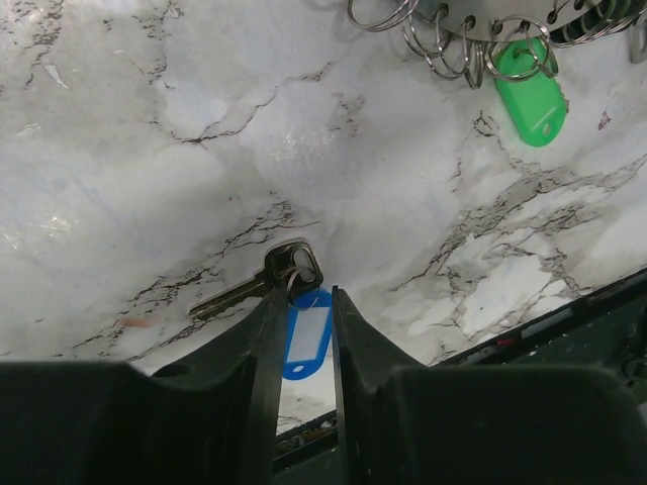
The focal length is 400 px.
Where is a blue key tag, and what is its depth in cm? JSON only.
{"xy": [308, 325], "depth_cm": 17.1}
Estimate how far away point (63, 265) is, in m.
0.127
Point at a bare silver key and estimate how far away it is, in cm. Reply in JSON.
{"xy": [295, 255], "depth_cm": 15.5}
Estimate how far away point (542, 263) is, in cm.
21.0
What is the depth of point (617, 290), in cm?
25.9
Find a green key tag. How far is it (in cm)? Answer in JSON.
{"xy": [536, 103], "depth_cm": 15.8}
